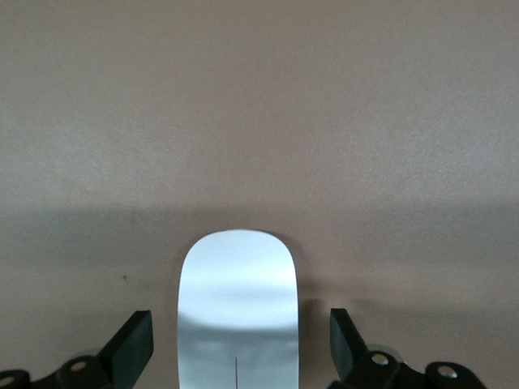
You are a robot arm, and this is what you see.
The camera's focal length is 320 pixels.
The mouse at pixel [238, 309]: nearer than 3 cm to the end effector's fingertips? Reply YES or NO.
YES
